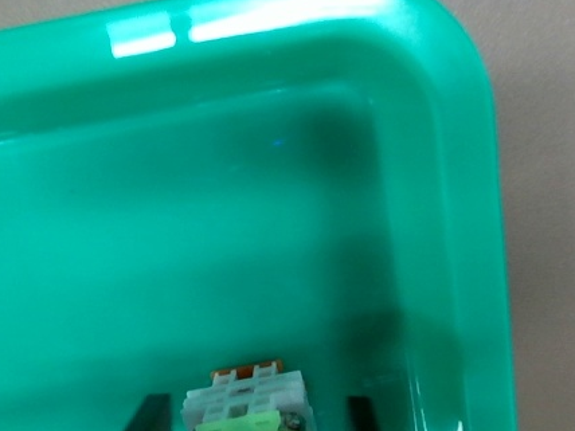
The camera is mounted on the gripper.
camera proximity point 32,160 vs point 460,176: Point 460,176
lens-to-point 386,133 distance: 14 cm
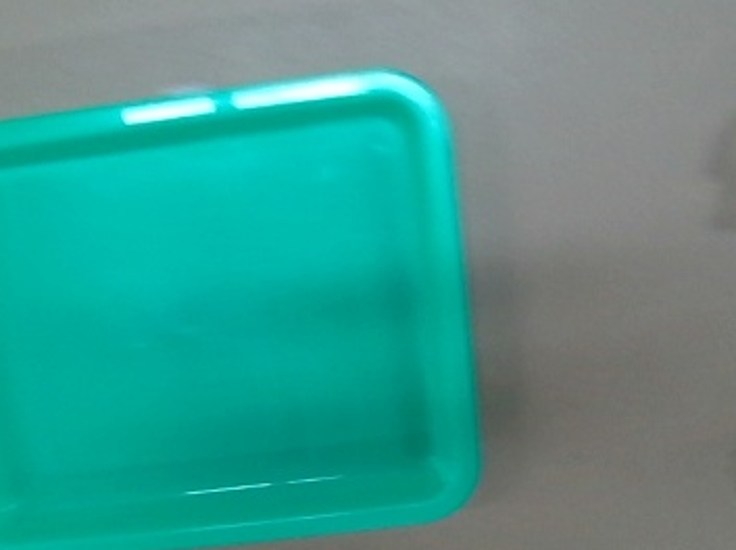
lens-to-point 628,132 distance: 48 cm
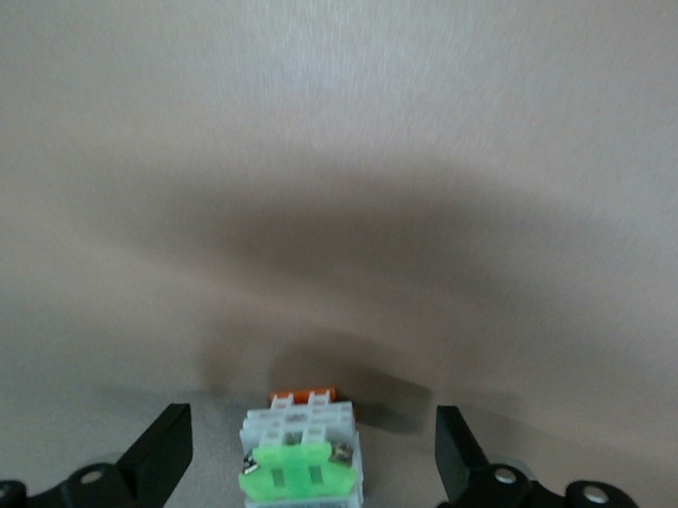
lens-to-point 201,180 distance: 13 cm
